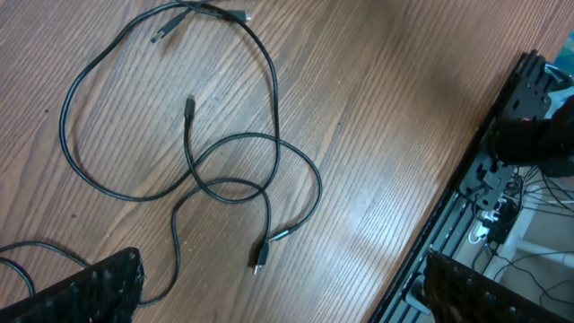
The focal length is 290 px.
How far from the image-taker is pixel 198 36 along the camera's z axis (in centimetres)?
35.2

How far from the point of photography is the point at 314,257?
400mm

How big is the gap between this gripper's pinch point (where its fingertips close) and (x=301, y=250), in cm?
31.3

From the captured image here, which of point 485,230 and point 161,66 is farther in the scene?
point 485,230

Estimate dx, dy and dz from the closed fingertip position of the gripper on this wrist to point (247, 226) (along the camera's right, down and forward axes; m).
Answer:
(-0.052, 0.050, 0.282)

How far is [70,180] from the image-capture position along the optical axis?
12.98 inches

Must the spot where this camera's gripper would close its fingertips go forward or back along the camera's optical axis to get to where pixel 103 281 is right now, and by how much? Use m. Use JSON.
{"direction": "back", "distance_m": 0.020}

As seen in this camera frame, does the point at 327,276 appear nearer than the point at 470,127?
Yes

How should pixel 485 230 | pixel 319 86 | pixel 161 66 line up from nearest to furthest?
pixel 161 66 → pixel 319 86 → pixel 485 230

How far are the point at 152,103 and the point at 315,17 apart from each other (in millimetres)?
234

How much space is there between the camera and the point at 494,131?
0.42m

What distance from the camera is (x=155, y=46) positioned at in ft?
1.12

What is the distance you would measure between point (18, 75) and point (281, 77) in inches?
11.46

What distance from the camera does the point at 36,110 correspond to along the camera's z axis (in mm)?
319

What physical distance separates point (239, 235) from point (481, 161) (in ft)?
1.18

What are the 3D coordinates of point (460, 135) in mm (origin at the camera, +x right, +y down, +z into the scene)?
(262, -41, 441)

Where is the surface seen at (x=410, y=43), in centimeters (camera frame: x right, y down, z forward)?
(17.4, -16.9, 41.4)

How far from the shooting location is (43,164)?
12.72 inches

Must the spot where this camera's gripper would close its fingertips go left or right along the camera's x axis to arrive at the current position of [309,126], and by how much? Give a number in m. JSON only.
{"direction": "right", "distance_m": 0.029}

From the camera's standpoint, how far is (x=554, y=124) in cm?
32.2

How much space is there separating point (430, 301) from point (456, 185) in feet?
1.29

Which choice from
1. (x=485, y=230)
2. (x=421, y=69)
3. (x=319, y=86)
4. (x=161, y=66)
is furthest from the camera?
(x=485, y=230)

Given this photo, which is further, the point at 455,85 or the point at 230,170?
the point at 455,85

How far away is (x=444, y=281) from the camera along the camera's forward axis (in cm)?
8.4

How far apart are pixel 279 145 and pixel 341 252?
0.569ft

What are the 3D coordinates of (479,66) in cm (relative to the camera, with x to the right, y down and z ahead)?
(29.2, -14.5, 44.2)

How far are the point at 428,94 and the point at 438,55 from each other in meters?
0.06
